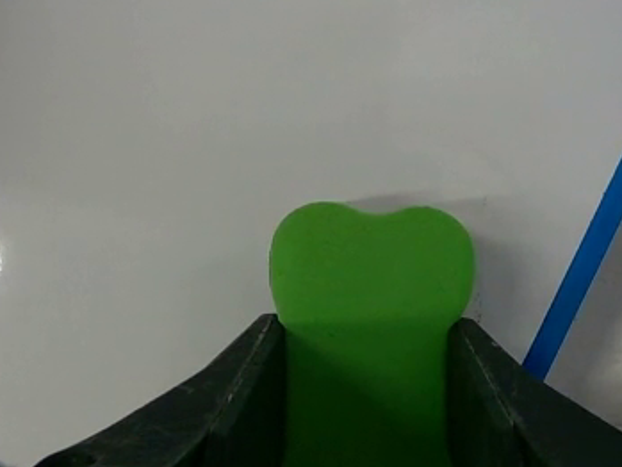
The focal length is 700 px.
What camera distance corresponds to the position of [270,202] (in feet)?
0.52

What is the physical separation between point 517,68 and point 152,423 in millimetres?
104

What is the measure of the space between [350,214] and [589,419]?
2.52 inches

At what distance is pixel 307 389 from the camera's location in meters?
0.13

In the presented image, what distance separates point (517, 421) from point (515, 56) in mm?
89

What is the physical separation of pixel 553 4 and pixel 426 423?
0.09m

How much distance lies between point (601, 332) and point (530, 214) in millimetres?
37

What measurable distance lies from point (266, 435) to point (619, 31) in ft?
0.36

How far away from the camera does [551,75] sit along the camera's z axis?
14.6 centimetres

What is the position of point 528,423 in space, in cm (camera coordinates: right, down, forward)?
(2.7, 2.4, 8.5)

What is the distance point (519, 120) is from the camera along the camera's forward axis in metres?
0.15

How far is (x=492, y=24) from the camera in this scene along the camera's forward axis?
148mm

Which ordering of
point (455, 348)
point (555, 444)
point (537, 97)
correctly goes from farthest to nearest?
point (537, 97), point (455, 348), point (555, 444)

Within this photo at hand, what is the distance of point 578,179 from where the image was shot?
5.79 inches

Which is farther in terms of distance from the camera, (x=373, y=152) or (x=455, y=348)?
(x=373, y=152)

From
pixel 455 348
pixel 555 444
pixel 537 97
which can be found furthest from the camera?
pixel 537 97

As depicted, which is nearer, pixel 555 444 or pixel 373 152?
pixel 555 444

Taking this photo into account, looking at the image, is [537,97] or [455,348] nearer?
[455,348]

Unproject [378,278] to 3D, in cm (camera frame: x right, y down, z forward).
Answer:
(1.3, 0.9, 13.6)

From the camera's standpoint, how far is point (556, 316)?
148mm

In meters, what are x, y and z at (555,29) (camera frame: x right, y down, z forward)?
(0.052, -0.044, 0.146)

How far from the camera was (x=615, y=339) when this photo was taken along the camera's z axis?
0.16 m

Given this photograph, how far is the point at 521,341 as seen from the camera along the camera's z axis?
0.493 feet
